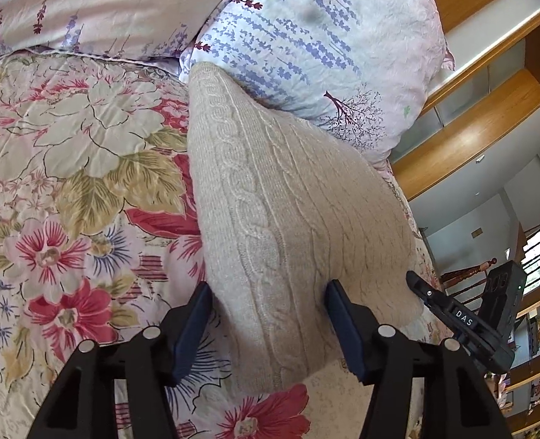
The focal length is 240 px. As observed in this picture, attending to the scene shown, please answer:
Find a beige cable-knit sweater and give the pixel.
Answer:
(271,208)

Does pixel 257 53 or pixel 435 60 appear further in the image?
pixel 435 60

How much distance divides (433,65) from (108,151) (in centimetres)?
49.2

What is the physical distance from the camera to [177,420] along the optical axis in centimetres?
7.5

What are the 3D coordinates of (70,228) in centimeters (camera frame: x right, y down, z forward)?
(-9.6, 0.3, 8.4)

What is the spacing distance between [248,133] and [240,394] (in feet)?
0.471

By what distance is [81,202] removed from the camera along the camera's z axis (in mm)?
94

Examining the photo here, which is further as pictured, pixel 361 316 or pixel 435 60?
pixel 435 60

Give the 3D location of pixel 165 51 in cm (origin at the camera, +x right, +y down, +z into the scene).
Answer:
(-10.5, -17.1, 17.8)

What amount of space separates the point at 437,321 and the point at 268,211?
1.383 ft

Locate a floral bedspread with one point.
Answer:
(58, 161)

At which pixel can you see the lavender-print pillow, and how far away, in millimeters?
(302, 49), 204 millimeters

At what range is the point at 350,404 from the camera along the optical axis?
0.427ft

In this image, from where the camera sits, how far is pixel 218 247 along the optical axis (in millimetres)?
103

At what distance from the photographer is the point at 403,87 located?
0.908 feet

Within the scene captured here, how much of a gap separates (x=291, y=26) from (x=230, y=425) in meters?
0.323

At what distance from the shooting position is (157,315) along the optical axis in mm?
94

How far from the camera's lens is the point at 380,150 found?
35.2cm

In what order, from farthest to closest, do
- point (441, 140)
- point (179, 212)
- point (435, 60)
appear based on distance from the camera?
point (441, 140), point (435, 60), point (179, 212)

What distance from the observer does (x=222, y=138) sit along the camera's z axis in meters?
0.122
